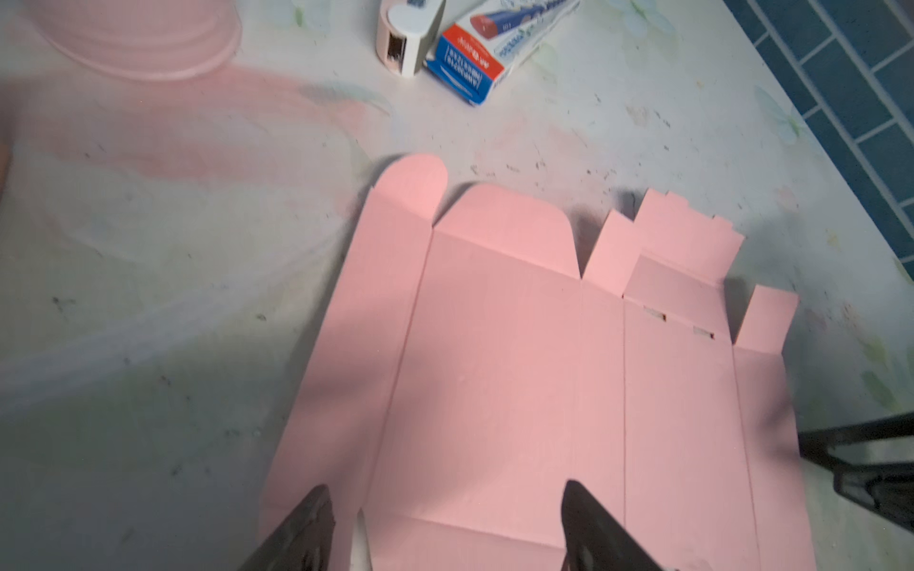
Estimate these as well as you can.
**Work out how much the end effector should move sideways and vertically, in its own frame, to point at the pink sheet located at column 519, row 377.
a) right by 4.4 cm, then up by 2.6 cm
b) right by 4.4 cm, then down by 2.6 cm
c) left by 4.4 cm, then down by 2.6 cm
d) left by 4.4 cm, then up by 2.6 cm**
b

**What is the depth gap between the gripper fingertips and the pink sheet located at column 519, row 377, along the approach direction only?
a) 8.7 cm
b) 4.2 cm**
a

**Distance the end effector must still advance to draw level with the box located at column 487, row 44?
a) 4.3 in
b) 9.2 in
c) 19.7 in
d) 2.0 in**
b

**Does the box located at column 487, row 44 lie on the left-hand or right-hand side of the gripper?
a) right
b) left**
a

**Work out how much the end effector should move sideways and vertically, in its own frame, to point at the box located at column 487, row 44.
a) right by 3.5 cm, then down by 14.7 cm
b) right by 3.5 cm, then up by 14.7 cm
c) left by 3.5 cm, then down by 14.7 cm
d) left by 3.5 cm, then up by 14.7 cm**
b

